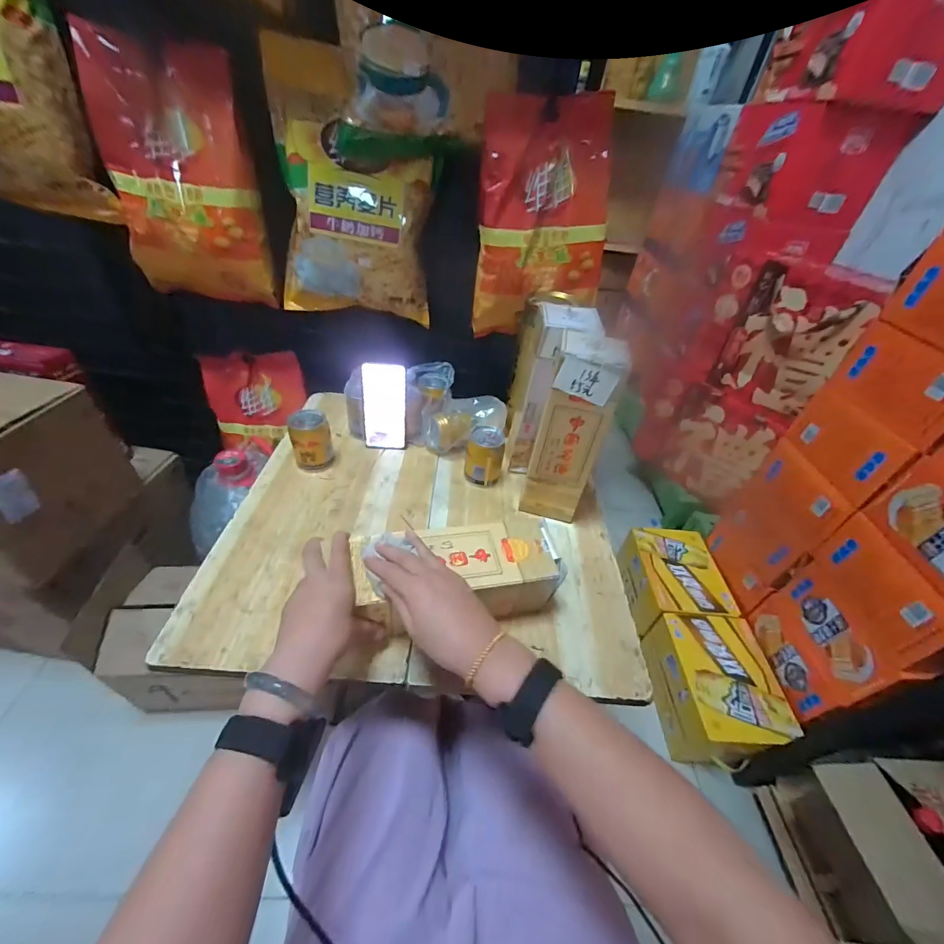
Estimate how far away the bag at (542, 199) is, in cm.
69.4
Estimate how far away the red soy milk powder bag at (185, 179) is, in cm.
66.0
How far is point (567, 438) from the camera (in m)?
0.56
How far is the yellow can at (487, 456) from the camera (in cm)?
69.5
